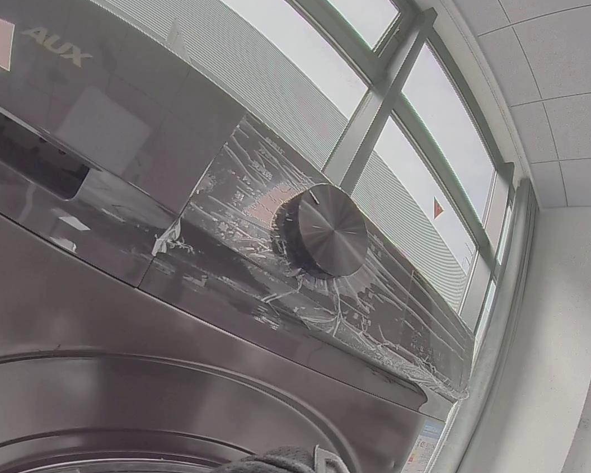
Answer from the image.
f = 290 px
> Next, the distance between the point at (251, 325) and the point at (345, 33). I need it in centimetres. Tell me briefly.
The real-world distance between the point at (251, 325) and the point at (345, 33) is approximately 152.0 centimetres.
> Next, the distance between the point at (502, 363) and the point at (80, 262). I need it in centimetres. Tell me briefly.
The real-world distance between the point at (502, 363) and the point at (80, 262) is approximately 237.2 centimetres.
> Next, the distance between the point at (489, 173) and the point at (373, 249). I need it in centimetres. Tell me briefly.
The real-world distance between the point at (489, 173) and the point at (373, 249) is approximately 254.7 centimetres.
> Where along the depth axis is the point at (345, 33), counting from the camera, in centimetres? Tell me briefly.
The estimated depth of the point at (345, 33) from the camera is 126.3 centimetres.
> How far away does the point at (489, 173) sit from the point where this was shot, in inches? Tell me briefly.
In camera coordinates, the point at (489, 173) has a depth of 85.3 inches.
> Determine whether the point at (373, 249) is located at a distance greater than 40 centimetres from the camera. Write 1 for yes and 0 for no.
0
